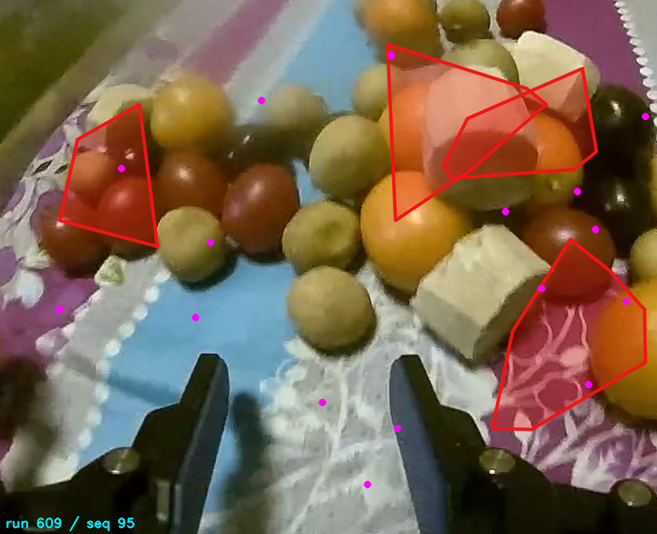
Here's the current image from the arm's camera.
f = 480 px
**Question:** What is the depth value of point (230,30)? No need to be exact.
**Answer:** around 28 cm

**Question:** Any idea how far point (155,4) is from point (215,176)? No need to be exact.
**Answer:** around 22 cm

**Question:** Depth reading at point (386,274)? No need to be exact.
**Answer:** around 14 cm

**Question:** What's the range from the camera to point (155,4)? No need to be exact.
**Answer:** around 30 cm

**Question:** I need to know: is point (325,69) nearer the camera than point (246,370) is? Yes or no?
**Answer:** no

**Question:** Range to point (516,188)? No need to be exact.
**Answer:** around 12 cm

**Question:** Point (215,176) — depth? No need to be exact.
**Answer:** around 17 cm

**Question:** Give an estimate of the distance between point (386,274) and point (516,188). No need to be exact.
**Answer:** around 4 cm

